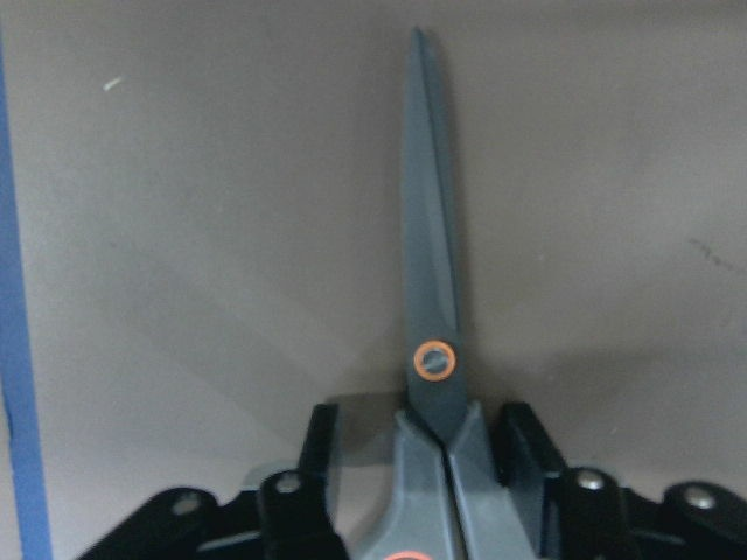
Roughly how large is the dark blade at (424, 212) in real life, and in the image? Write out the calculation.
Actual size ≈ 10.2 cm
Endpoints: (413, 33), (440, 439)
Size in the image = √((440 − 413)² + (439 − 33)²) = 407 px
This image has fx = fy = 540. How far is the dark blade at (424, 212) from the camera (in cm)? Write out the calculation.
Distance = focal length × actual size / size in the image = 540 × 10.2 / 407 = 13.5 cm
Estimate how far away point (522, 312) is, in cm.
14.1
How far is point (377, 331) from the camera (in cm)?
14.5
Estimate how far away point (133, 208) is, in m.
0.14
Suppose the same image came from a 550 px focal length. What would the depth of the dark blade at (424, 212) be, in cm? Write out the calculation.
Distance = focal length × actual size / size in the image = 550 × 10.2 / 407 = 13.8 cm
